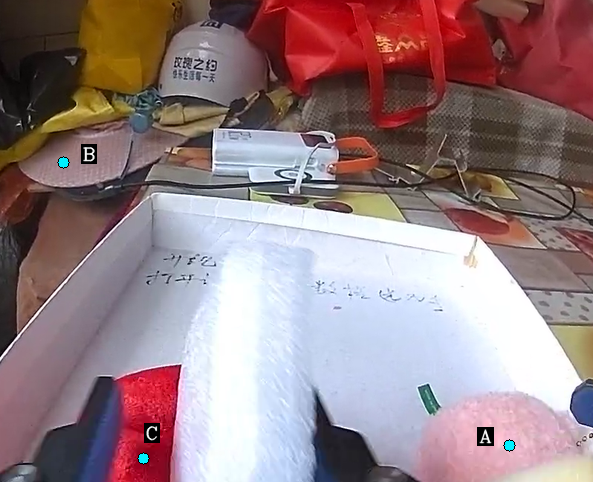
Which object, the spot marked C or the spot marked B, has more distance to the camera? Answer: The spot marked B.
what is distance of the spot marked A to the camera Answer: 140 millimetres.
